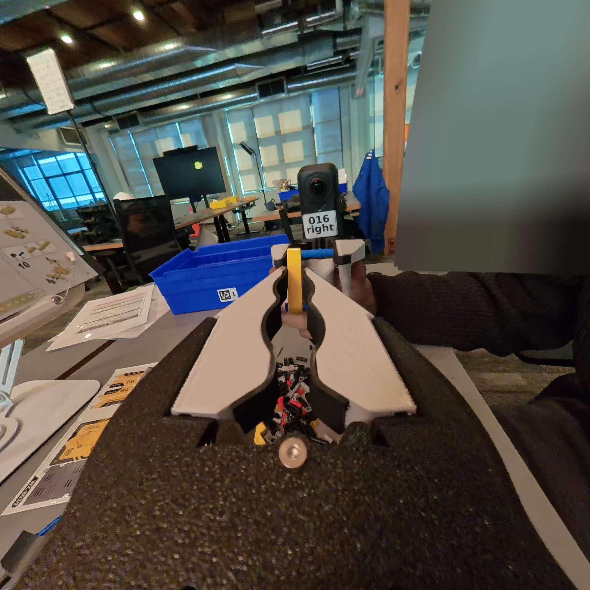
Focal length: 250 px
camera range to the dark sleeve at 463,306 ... 333 mm
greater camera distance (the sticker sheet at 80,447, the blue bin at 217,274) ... the blue bin
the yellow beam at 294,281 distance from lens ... 139 mm
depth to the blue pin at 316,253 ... 161 mm
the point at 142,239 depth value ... 1939 mm
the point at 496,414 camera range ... 367 mm
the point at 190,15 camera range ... 3437 mm
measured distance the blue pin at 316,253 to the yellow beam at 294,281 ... 32 mm
